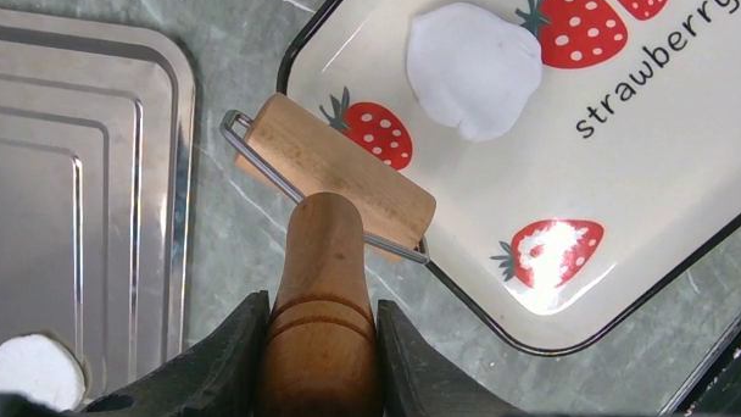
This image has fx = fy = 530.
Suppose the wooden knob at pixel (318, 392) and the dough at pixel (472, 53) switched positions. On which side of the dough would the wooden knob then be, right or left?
right

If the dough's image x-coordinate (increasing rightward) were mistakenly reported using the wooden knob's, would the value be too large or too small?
too small

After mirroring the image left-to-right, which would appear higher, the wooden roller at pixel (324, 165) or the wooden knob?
the wooden roller

